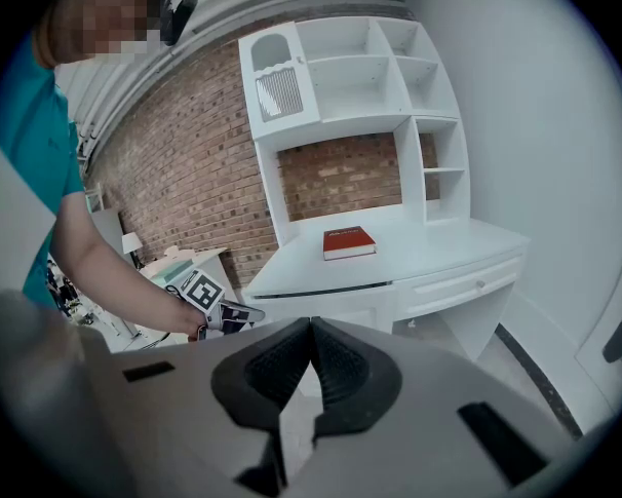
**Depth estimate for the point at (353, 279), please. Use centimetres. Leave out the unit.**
38.4

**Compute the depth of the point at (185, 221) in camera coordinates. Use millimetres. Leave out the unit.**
1090

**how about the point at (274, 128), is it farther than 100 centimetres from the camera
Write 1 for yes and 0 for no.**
0

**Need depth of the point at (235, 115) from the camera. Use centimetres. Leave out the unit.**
78.2

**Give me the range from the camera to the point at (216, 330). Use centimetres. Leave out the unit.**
27.2

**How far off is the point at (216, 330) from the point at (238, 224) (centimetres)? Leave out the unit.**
91.4

